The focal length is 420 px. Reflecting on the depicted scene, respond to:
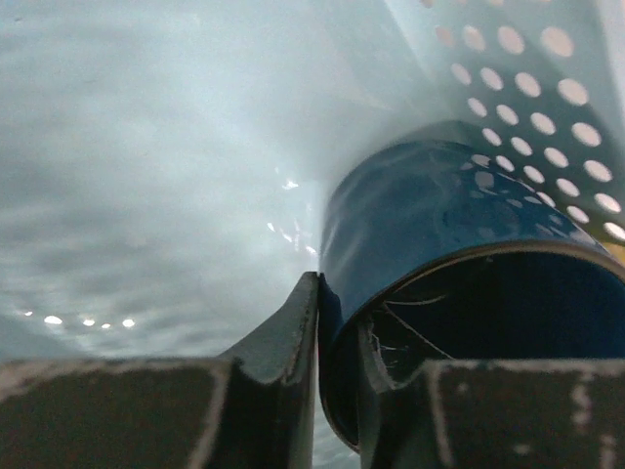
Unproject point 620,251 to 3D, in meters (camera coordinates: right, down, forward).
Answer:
(0.102, 0.006, 0.131)

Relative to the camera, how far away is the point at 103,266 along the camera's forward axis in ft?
0.521

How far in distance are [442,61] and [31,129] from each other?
136 millimetres

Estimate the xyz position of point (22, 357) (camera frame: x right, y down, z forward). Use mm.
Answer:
(-108, 46, 164)

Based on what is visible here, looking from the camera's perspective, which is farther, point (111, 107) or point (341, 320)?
point (111, 107)

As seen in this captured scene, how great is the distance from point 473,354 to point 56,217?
0.154m

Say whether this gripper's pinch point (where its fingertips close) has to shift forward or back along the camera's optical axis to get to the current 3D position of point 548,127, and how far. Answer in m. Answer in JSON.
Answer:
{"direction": "back", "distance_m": 0.023}

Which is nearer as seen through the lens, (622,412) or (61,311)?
(622,412)

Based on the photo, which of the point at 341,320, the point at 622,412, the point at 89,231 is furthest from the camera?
the point at 89,231

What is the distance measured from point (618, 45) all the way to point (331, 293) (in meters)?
0.184

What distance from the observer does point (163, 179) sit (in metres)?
0.152

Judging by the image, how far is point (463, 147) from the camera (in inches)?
6.78

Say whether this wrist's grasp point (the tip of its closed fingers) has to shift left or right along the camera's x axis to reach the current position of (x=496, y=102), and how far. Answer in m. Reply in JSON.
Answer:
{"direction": "right", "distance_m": 0.053}

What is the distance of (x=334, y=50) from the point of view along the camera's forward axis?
0.482ft

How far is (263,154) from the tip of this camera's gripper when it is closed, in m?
0.057

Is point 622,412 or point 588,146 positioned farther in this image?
point 588,146

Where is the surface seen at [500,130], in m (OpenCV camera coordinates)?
(0.069, -0.038, 0.150)

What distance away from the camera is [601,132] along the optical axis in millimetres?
109

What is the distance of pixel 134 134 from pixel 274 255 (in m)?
0.070

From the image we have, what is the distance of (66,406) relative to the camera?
0.111ft

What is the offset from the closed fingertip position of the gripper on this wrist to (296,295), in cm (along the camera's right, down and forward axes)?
(-1.4, -0.1, -2.6)

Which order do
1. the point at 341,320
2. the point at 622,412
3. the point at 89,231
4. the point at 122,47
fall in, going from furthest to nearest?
the point at 89,231 > the point at 122,47 > the point at 341,320 > the point at 622,412

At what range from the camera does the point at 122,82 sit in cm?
13.5

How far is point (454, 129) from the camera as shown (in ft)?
0.569

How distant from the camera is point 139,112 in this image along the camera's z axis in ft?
0.459

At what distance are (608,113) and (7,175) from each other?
17.5 cm

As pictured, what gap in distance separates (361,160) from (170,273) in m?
0.088
